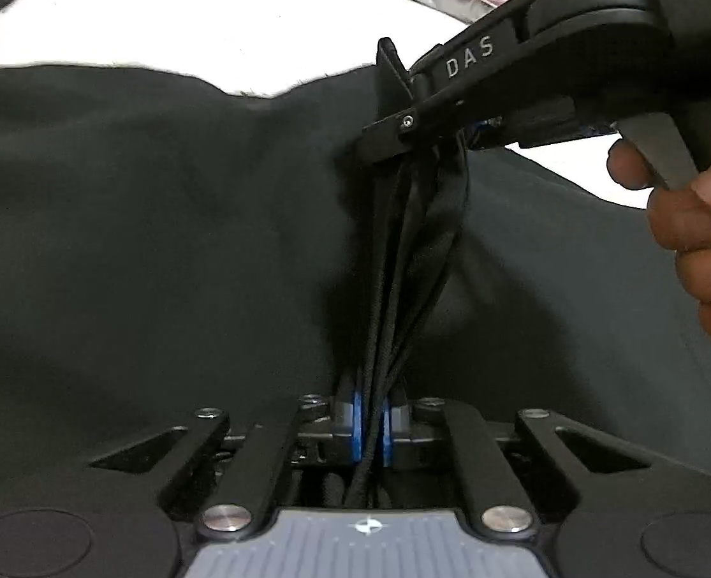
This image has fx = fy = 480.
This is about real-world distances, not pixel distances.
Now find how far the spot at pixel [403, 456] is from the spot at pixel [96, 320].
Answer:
Roughly 0.108 metres
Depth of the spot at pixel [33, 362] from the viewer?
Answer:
Roughly 0.123 metres
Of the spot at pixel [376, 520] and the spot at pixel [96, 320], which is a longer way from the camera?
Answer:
The spot at pixel [96, 320]
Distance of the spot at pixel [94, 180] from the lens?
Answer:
Roughly 0.161 metres
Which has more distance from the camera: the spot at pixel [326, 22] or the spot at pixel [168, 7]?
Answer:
The spot at pixel [326, 22]
